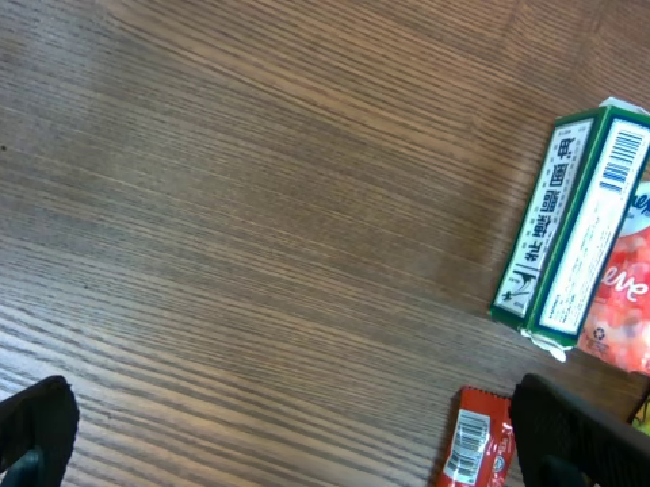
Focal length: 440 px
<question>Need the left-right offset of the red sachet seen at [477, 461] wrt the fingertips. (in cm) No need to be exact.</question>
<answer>right 9 centimetres</answer>
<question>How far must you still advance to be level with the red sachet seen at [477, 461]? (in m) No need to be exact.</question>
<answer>approximately 0.07 metres</answer>
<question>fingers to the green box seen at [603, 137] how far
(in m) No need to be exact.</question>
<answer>approximately 0.16 metres</answer>
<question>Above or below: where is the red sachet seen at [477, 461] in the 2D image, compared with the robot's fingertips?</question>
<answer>below</answer>
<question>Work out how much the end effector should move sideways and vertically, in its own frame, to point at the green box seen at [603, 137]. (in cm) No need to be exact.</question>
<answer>right 12 centimetres, up 4 centimetres</answer>
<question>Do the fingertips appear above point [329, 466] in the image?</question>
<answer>yes</answer>
